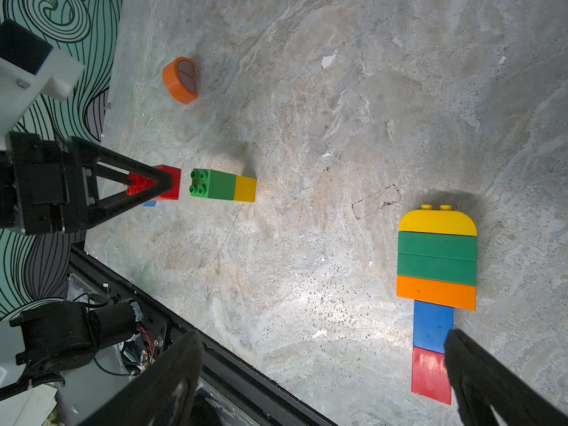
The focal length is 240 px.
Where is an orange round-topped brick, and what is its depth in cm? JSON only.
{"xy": [179, 74], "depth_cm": 39.8}
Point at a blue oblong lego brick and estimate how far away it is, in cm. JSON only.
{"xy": [432, 316], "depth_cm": 21.7}
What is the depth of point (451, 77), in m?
0.248
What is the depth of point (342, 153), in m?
0.296
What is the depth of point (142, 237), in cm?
46.6
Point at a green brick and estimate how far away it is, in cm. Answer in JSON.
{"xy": [422, 267], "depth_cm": 22.3}
